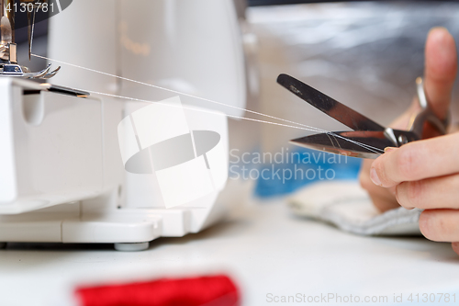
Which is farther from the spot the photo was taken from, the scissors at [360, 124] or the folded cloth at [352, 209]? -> The folded cloth
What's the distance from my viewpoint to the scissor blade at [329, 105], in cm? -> 32.5 centimetres
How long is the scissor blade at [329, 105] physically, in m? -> 0.069 metres
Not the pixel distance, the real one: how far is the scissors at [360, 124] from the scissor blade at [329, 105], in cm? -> 2.8 centimetres
